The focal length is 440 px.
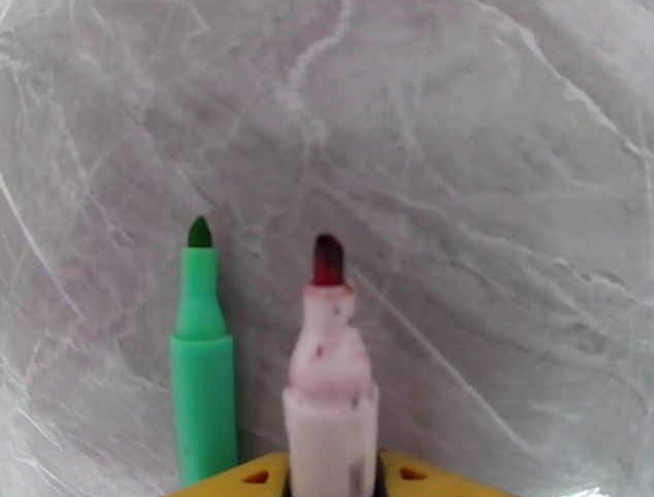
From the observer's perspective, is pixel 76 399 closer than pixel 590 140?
No

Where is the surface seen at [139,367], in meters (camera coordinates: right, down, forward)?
(-0.050, 0.031, 0.104)

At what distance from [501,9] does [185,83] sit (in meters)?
0.08

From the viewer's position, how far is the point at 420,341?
0.09 meters

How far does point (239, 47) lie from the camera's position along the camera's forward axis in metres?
0.10

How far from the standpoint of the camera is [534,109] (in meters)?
0.09

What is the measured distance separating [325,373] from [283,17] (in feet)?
0.28

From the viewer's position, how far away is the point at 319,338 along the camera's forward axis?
6.4cm

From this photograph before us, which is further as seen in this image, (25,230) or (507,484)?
(25,230)

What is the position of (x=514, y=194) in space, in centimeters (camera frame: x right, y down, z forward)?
(4.2, -1.2, 9.0)

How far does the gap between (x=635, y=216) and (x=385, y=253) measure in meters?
0.06

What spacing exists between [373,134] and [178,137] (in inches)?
1.89

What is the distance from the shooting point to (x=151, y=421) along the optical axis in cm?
10.3

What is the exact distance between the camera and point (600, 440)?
0.09 metres

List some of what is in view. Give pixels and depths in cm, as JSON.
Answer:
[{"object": "uncapped green pen", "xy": [202, 384], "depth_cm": 8.8}, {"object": "white pen", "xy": [330, 415], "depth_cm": 6.2}]

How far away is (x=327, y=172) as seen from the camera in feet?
0.32

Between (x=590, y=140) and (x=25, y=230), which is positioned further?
(x=25, y=230)

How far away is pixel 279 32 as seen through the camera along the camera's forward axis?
0.321 ft
